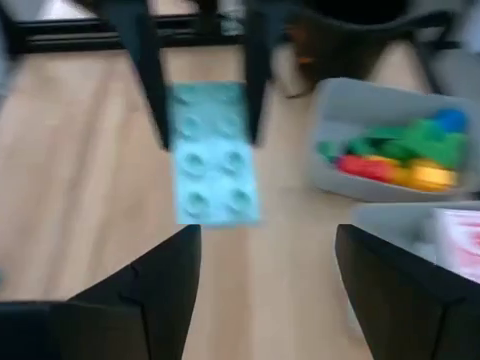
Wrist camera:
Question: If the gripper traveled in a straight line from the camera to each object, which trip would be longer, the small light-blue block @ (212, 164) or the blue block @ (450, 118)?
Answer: the blue block

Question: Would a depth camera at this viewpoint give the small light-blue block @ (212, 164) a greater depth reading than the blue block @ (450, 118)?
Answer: no

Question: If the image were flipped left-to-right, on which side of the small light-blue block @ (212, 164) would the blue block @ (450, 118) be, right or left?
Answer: left

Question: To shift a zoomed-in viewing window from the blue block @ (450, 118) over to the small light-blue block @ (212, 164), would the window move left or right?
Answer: left

